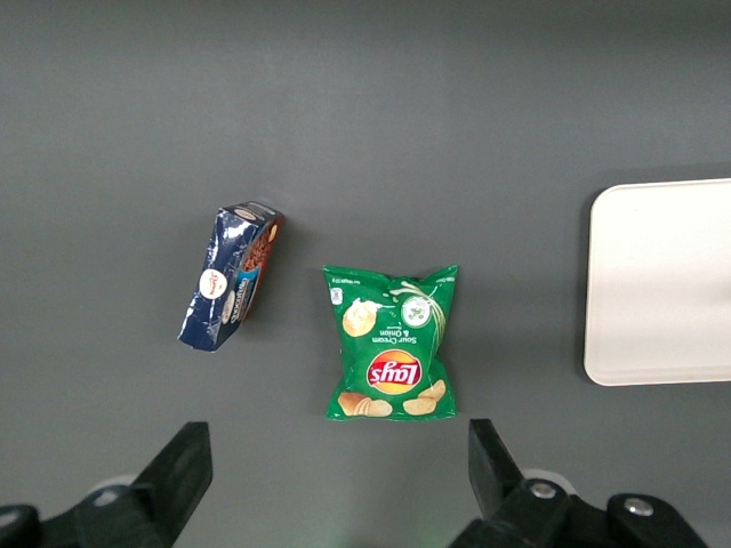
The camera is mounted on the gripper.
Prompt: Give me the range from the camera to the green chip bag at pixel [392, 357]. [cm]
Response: 51.7 cm

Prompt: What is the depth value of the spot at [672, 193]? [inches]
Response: 20.8 in

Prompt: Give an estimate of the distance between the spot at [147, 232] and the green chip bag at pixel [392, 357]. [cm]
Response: 33.7 cm

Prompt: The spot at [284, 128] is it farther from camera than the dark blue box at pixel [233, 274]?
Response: yes

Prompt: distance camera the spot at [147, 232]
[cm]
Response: 54.5 cm

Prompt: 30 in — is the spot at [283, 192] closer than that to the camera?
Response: yes

